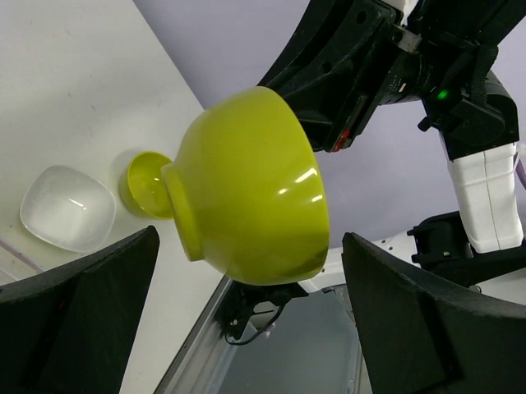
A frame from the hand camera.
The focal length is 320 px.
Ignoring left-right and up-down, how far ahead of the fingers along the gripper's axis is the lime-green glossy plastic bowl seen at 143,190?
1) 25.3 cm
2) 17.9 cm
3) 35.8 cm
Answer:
1
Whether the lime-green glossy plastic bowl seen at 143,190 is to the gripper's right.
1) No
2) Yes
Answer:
1
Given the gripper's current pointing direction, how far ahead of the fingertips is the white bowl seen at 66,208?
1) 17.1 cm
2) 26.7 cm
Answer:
1
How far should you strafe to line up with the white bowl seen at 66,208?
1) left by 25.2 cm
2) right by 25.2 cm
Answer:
1
